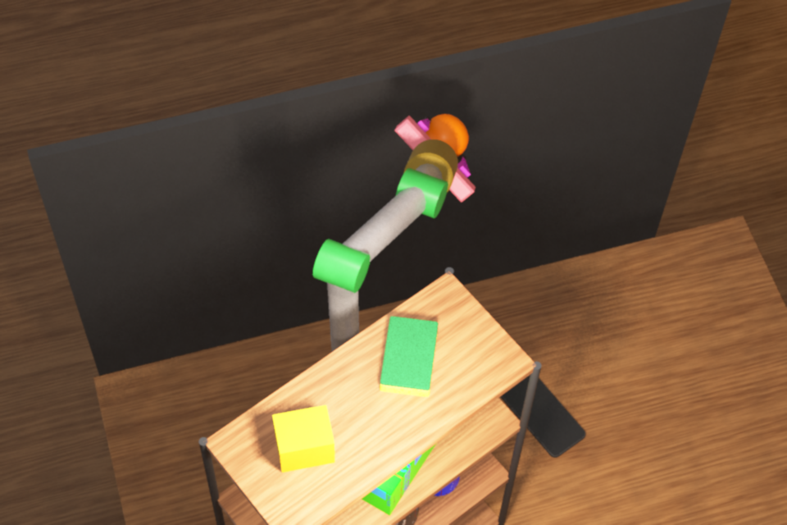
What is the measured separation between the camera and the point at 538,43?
8.624 ft

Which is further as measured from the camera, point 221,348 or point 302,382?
point 221,348

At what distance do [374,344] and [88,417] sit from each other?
5.082ft

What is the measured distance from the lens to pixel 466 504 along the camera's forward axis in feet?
7.637

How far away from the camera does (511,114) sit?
2788 millimetres

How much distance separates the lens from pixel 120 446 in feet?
8.463

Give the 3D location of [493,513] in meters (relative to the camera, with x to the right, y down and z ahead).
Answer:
(0.161, 0.405, 2.521)

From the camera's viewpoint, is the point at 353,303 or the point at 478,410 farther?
the point at 353,303

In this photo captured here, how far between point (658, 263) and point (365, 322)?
0.536 meters

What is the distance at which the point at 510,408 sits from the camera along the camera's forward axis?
103.37 inches

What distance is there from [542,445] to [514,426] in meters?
0.418

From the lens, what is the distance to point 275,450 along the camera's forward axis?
6.420 feet

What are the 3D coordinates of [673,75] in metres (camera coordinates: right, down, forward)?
(0.508, -0.340, 2.832)

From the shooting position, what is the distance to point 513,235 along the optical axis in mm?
3174

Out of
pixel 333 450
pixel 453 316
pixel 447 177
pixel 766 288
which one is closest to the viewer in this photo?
pixel 333 450

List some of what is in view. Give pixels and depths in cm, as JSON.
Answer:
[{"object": "phone", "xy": [546, 417], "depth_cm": 261.3}]

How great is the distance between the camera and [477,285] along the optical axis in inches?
108.15

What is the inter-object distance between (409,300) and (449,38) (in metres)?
2.004
